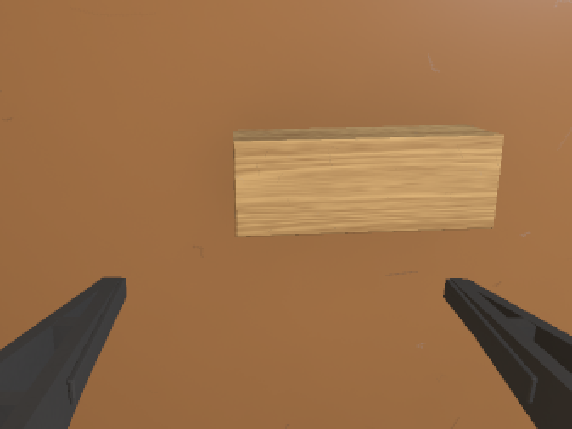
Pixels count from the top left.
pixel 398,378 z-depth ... 21 centimeters.
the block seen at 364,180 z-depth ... 15 centimeters.
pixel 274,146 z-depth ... 14 centimeters.
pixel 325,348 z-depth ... 20 centimeters.
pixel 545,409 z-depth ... 8 centimeters.
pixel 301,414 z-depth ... 21 centimeters.
